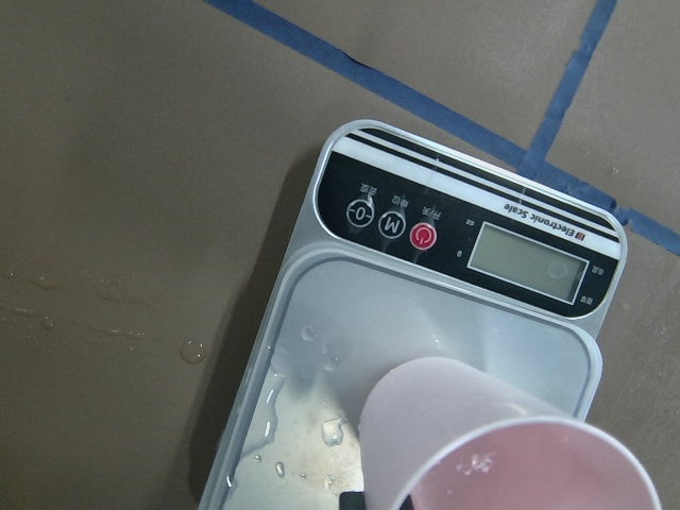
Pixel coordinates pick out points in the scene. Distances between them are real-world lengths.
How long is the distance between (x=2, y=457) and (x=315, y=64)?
0.223 metres

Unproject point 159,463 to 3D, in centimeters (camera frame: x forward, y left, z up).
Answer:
(22.8, 8.3, -9.5)

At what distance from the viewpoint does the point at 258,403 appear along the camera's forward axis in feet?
0.670

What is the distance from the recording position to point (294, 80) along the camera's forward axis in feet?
0.711

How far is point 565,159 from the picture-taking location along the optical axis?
235 millimetres

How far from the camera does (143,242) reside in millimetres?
216

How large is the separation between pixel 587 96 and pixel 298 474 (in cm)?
21.7

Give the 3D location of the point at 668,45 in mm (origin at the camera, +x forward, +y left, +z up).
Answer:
(235, -157, 102)

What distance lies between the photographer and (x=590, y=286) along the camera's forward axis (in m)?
0.221

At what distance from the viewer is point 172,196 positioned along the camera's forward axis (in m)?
0.216

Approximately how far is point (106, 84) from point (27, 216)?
65 millimetres

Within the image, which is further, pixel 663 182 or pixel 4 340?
pixel 663 182

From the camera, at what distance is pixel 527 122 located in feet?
0.758

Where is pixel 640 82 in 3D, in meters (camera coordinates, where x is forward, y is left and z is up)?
(0.236, -0.143, 0.084)

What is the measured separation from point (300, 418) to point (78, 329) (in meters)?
0.105

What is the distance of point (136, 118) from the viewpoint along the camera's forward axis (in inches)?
8.29

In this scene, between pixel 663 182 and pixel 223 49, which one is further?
pixel 663 182

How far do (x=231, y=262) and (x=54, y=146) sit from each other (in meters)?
0.088

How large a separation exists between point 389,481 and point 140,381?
0.133 m

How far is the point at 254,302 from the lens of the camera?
0.738 feet
